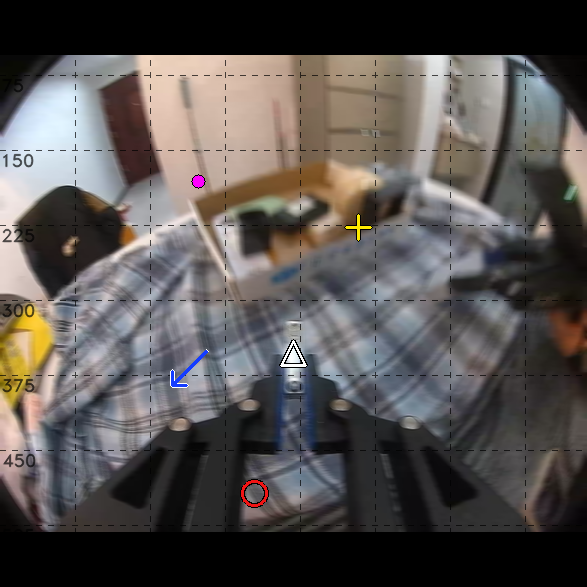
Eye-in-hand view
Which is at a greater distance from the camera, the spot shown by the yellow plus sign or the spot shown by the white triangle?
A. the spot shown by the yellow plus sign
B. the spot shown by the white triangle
A. the spot shown by the yellow plus sign
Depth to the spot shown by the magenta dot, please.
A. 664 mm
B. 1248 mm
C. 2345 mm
B. 1248 mm
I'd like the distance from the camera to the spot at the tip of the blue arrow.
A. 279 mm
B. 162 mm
B. 162 mm
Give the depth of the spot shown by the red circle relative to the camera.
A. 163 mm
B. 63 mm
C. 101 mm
C. 101 mm
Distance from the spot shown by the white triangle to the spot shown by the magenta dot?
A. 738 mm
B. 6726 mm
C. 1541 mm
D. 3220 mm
C. 1541 mm
